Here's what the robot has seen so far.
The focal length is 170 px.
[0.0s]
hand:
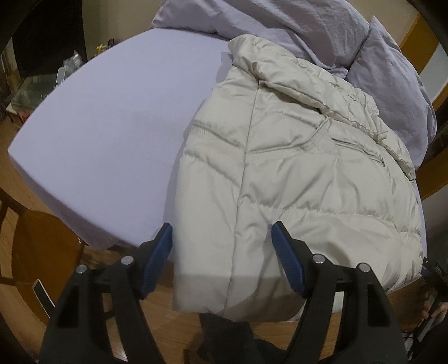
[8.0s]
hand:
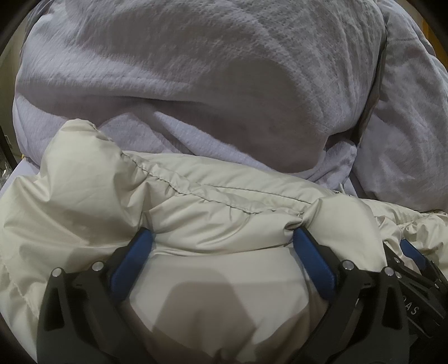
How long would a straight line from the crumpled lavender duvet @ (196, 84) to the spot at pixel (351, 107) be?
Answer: About 14.4 cm apart.
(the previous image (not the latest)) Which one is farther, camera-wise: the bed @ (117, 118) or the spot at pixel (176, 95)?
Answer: The spot at pixel (176, 95), I'd say.
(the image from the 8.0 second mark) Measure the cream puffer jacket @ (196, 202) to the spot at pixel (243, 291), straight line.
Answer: Straight line: 6.0 cm.
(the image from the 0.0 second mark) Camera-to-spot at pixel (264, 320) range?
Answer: Close to 9.2 cm.
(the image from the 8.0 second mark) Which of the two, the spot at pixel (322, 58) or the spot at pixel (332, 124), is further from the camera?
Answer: I think the spot at pixel (332, 124).
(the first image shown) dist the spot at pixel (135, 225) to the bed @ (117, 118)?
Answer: I get 12.4 cm.
